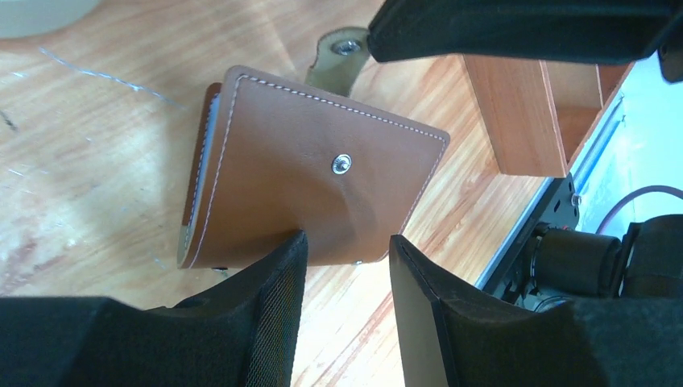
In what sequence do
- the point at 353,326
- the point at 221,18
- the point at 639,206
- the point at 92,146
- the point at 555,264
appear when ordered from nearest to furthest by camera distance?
the point at 92,146
the point at 221,18
the point at 353,326
the point at 555,264
the point at 639,206

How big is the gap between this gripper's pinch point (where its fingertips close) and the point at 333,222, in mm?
12

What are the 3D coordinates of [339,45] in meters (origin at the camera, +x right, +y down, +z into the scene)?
(-0.003, -0.053, 0.122)

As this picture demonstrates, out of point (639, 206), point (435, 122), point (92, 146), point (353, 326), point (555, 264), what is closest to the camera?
point (92, 146)

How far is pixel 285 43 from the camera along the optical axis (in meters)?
0.159

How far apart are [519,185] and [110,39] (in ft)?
1.015

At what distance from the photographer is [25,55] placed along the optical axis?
106 mm

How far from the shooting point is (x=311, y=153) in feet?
0.440

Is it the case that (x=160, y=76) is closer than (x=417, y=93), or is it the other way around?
(x=160, y=76)

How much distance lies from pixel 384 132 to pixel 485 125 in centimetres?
15.4

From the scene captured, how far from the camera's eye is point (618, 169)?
1.595ft

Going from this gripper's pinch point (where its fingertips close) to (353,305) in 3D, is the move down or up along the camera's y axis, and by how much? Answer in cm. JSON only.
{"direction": "down", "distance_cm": 4.4}

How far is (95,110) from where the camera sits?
0.118 m

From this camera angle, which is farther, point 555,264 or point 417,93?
point 555,264

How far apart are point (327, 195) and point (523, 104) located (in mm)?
168

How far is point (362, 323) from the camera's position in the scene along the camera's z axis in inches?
8.11

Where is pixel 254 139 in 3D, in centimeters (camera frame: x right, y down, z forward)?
(-3.2, -2.0, 11.9)

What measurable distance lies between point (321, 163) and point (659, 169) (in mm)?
594

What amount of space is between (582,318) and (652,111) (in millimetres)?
597

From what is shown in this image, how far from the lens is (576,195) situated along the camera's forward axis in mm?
374

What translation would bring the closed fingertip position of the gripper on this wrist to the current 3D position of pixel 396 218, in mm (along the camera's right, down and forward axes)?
(26, -7, 27)

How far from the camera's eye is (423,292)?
84 mm

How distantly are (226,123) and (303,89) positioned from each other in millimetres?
29

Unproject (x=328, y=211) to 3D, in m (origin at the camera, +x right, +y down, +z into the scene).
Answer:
(-0.008, 0.006, 0.152)

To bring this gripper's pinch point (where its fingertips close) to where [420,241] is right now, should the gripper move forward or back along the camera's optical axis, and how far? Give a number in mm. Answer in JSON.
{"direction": "forward", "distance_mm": 83}

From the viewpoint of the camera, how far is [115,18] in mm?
119

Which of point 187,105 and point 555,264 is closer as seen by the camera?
point 187,105
